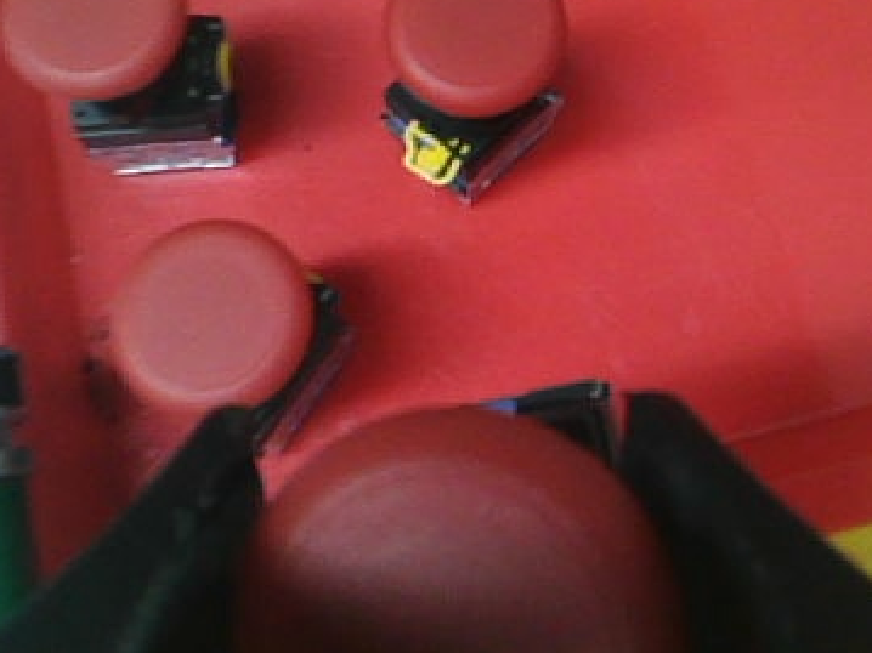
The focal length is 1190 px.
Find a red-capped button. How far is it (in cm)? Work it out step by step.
Location: (91, 20)
Edges: (1, 14), (185, 14)
Span in pixels = 185 - 1 = 184 px
True span ≈ 3.8 cm
Distance from the camera = focal length * true span / span in pixels = 1190 * 3.8 / 184 = 24.6 cm
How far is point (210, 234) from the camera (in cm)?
23.2
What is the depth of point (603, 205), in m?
0.310
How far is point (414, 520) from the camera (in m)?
0.086
